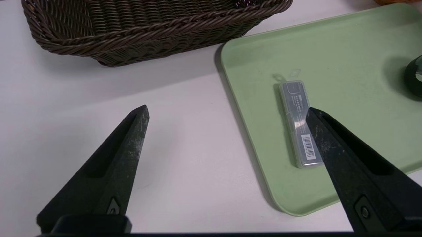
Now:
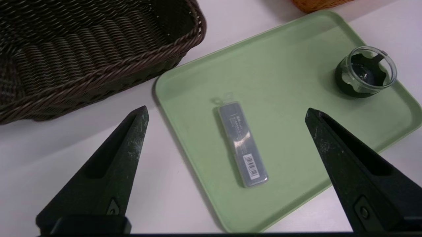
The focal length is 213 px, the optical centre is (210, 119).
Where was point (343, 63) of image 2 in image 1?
[419, 61]
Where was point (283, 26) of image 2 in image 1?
[355, 13]
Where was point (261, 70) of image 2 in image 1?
[327, 55]
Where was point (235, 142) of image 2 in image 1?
[295, 120]
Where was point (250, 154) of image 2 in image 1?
[309, 135]
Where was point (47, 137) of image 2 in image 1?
[109, 82]
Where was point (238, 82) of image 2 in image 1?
[303, 62]
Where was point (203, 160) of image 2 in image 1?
[260, 133]
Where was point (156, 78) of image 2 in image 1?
[221, 44]
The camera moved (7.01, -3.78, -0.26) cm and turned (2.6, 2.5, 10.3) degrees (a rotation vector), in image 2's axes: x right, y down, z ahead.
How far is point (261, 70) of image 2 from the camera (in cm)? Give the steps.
In image 1: (327, 55)
Lens distortion: small
Corrected for the turn = (327, 55) rotated by (-2.6, -2.5, -10.3) degrees = (302, 48)
Disparity in x = 302 − 261 = 41 px
Pixels from centre = 302 − 210 = 92 px
Depth = (focal length × move right − pixels from centre × move ahead) / disparity = (213 × 7.01 − 92 × (-0.26)) / 41 = (1493.13 − (-23.92)) / 41 = 1517.05 / 41 = 37.0 cm
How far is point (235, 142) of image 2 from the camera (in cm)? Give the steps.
In image 1: (295, 120)
Lens distortion: small
Corrected for the turn = (295, 120) rotated by (-2.6, -2.5, -10.3) degrees = (284, 115)
Disparity in x = 284 − 235 = 49 px
Pixels from centre = 284 − 210 = 74 px
Depth = (focal length × move right − pixels from centre × move ahead) / disparity = (213 × 7.01 − 74 × (-0.26)) / 49 = (1493.13 − (-19.24)) / 49 = 1512.37 / 49 = 30.9 cm
